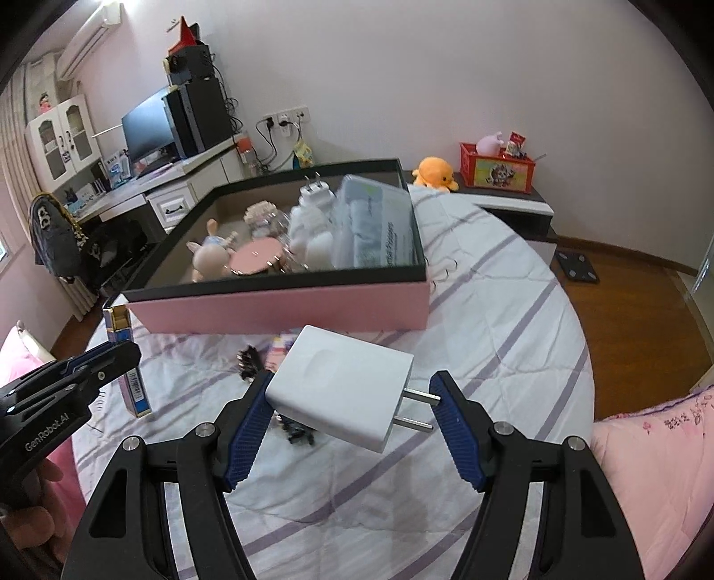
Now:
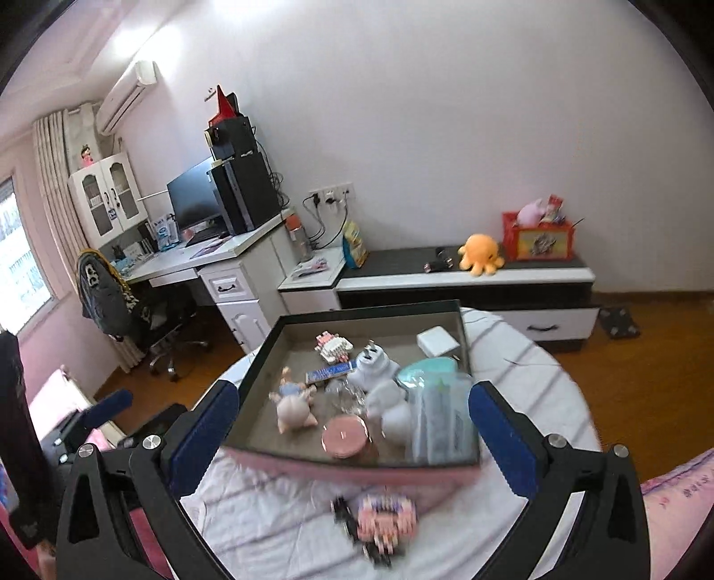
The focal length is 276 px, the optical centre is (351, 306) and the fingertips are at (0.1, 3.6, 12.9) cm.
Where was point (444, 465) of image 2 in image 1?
[375, 272]
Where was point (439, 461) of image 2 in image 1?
[367, 265]
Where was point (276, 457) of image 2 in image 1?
[179, 295]
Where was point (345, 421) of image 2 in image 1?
[261, 243]
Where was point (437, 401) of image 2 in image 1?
[366, 209]
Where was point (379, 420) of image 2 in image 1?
[302, 252]
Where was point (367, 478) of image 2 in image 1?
[279, 307]
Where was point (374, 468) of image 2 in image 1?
[285, 284]
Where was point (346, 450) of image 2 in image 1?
[255, 267]
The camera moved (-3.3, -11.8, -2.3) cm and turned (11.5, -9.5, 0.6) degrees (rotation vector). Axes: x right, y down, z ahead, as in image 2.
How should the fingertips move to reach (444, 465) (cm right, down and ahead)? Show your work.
Match in image 1: (375, 272)
Lens distortion: too large to triangulate
Depth by eye ≈ 18.9 cm
Right of the camera ≈ 7.6 cm
Down from the camera ≈ 13.0 cm
From the fingertips = (right, down, depth) - fingertips = (7.6, 13.0, 18.9) - (0.1, 3.6, 12.9) = (7.5, 9.4, 6.0) cm
If I closed now, would that point be between the fingertips? no
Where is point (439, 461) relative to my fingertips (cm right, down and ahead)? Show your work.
Match in image 1: (367, 265)
Lens distortion: too large to triangulate
Depth by eye ≈ 19.1 cm
Right of the camera ≈ 7.2 cm
Down from the camera ≈ 12.7 cm
From the fingertips = (right, down, depth) - fingertips = (7.2, 12.7, 19.1) - (0.1, 3.6, 12.9) = (7.1, 9.1, 6.2) cm
If I closed now, would that point be between the fingertips? no
